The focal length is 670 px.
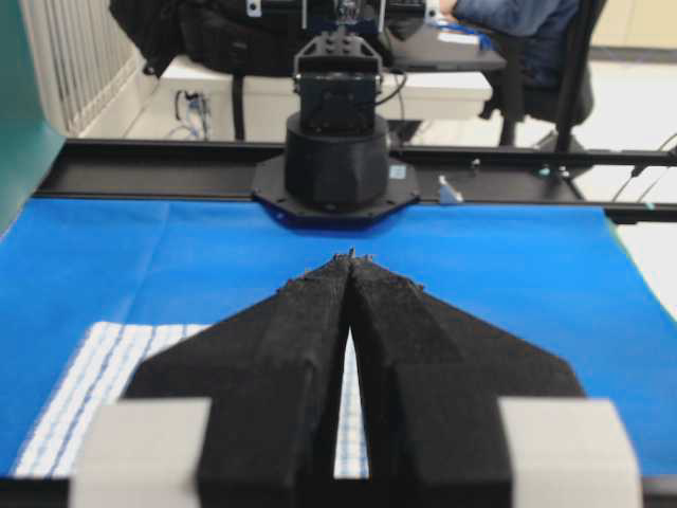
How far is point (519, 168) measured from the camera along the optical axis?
94.2 cm

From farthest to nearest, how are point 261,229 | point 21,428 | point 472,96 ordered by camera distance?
point 472,96, point 261,229, point 21,428

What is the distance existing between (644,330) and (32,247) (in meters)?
0.63

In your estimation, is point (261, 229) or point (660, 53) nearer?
point (261, 229)

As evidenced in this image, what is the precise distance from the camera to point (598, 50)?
431.6 cm

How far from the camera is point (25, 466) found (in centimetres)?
47.3

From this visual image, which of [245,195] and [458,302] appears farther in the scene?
[245,195]

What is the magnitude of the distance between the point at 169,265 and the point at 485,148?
19.62 inches

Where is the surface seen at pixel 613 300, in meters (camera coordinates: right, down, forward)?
(0.282, 0.050, 0.662)

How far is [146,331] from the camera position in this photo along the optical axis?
60.9cm

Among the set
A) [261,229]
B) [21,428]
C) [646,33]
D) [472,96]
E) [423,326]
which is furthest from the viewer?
[646,33]

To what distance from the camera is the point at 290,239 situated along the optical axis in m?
0.76

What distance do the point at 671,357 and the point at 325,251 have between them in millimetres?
350

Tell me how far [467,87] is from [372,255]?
2.938ft

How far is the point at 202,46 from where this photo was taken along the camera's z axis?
149.7 centimetres

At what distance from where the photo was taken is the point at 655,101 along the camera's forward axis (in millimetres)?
3518

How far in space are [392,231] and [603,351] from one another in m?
0.27

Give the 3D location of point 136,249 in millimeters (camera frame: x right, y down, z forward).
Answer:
(-207, 0, 735)

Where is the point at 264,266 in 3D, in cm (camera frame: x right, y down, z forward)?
(-6.5, 1.7, 70.7)

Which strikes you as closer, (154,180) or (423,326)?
(423,326)

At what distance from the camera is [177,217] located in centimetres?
80.0

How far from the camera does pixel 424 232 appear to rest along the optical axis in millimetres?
775

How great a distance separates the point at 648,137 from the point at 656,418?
290.1 centimetres
